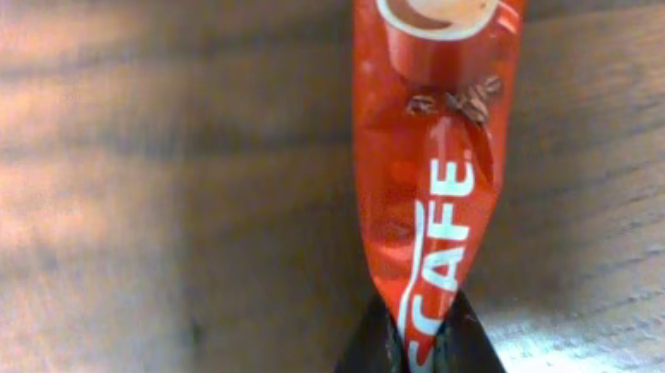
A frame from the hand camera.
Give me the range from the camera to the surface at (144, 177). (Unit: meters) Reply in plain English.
The surface at (144, 177) lies at roughly 0.102 m from the camera.
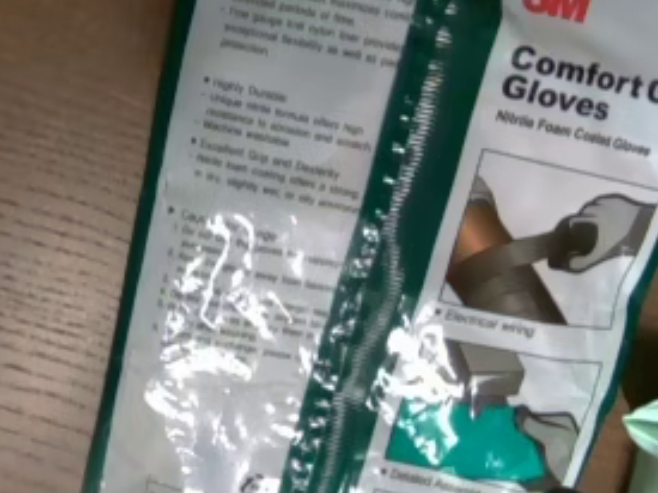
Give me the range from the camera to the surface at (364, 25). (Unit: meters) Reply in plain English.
The surface at (364, 25) lies at roughly 0.186 m from the camera.
